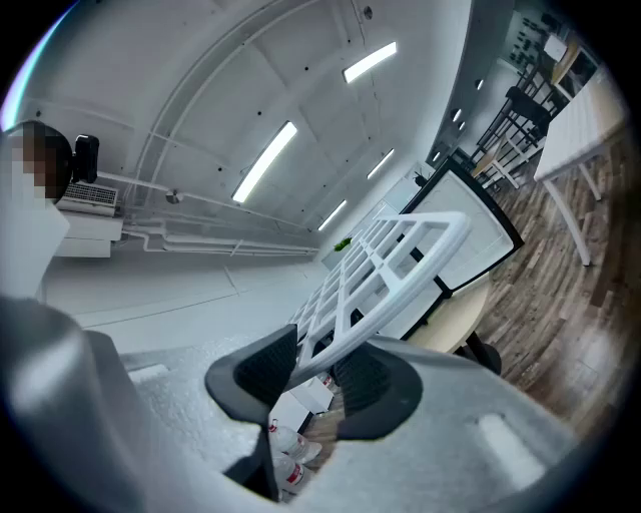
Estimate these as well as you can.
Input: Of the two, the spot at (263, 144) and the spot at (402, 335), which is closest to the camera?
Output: the spot at (402, 335)
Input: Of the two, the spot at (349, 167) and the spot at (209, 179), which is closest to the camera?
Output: the spot at (209, 179)
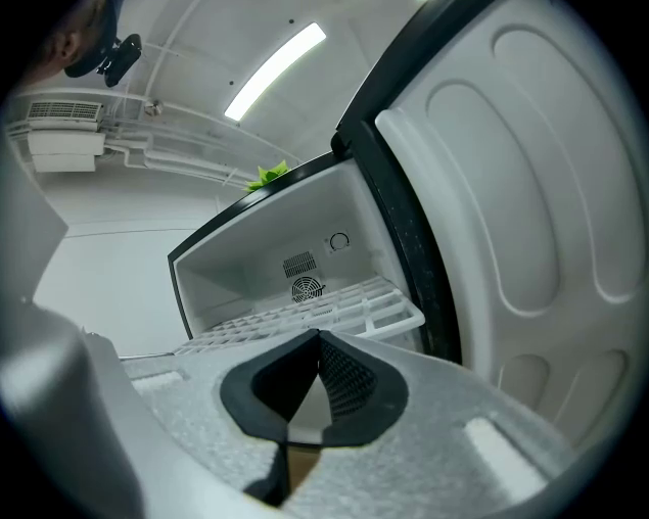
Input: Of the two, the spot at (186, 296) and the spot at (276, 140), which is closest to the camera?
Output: the spot at (186, 296)
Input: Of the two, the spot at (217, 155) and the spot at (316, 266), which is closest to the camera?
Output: the spot at (316, 266)
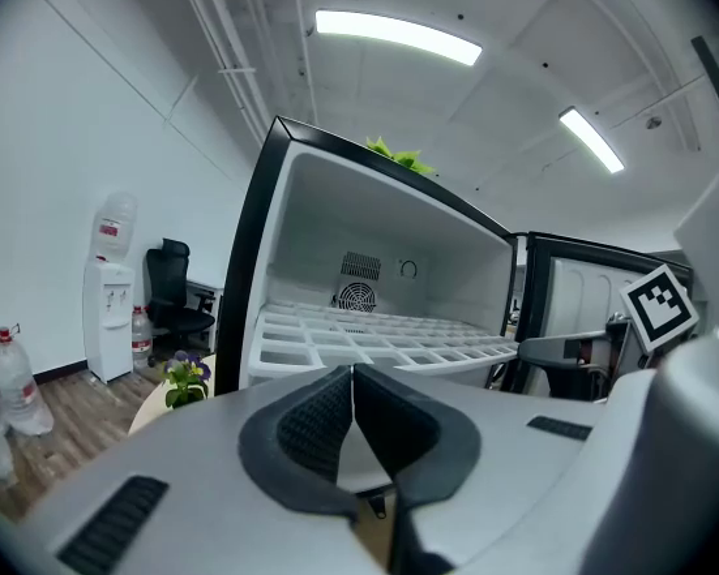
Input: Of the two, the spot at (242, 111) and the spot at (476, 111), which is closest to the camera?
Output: the spot at (242, 111)
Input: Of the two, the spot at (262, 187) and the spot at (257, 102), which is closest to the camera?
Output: the spot at (262, 187)
